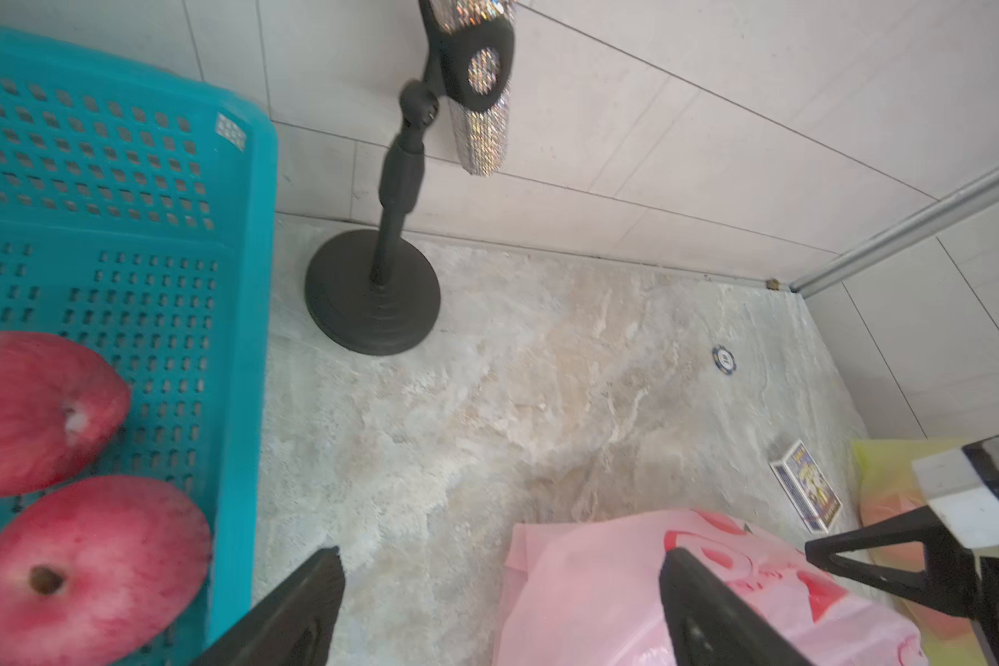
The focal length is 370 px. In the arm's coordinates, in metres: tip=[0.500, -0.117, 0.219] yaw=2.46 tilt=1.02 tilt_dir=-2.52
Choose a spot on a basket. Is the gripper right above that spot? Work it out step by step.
Basket: pixel (258, 230)
Going straight down, the gripper lands at: (391, 562)
Offset right in the image ≈ -0.105 m
Offset up in the image ≈ 0.147 m
Image right, in the arm's axes = (cos(yaw), sin(yaw)) = (cos(2.46), sin(2.46)) = (-0.777, 0.630)
Image up, in the arm's axes = (-sin(yaw), cos(yaw)) = (-0.630, -0.777)
Move = offset right * image right + offset up * image up = -0.105 * (-0.777, 0.630) + 0.147 * (-0.630, -0.777) = (-0.011, -0.180) m
New position = tip + move = (0.500, -0.117) + (-0.011, -0.180) = (0.489, -0.297) m
Distance to move = sqrt((-0.011)^2 + (-0.180)^2) = 0.180 m
Lined up (within 0.02 m)? 0.180 >= 0.02, so no
